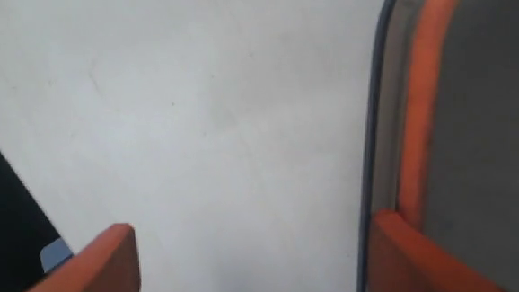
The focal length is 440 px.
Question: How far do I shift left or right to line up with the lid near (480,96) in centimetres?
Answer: right: 6.9

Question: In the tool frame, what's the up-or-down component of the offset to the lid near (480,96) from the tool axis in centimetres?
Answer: up: 3.6

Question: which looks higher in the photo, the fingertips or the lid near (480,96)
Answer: the lid near (480,96)

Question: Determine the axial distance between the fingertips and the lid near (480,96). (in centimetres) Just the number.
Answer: 3.0

